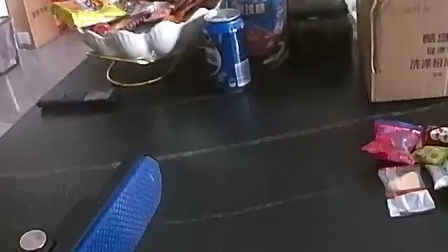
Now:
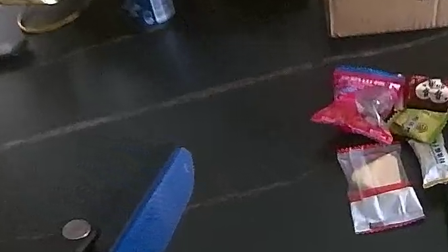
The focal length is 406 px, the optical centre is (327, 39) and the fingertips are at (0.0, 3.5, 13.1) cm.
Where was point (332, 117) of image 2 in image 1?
[375, 148]
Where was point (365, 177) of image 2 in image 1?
[397, 184]
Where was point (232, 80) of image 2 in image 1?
[299, 128]
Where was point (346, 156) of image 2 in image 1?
[383, 172]
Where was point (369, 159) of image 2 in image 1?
[399, 174]
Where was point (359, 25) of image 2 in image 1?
[392, 93]
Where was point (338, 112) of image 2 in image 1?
[379, 145]
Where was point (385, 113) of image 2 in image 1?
[409, 148]
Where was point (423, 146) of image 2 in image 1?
[434, 167]
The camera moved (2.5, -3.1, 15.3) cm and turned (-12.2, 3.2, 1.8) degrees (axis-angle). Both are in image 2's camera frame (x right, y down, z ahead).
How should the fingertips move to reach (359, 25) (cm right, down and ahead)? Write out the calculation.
Same point in image 1: (392, 93)
Lens distortion: too large to triangulate
Depth ~ 37.5 cm
Right of the camera = (x - centre x) * depth / focal length = (359 - 327) * 37.5 / 406 = 3.0 cm
Down from the camera = (y - centre y) * depth / focal length = (25 - 39) * 37.5 / 406 = -1.3 cm
From the fingertips = (right, down, depth) - fingertips = (3.0, -1.3, 37.5) - (0.0, 3.5, 13.1) = (3.0, -4.8, 24.4) cm
Between the fingers? no
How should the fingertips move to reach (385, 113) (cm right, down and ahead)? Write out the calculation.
Same point in image 1: (409, 148)
Lens distortion: too large to triangulate
Depth ~ 29.1 cm
Right of the camera = (x - centre x) * depth / focal length = (385 - 327) * 29.1 / 406 = 4.2 cm
Down from the camera = (y - centre y) * depth / focal length = (113 - 39) * 29.1 / 406 = 5.3 cm
From the fingertips = (right, down, depth) - fingertips = (4.2, 5.3, 29.1) - (0.0, 3.5, 13.1) = (4.2, 1.8, 16.0) cm
Between the fingers? no
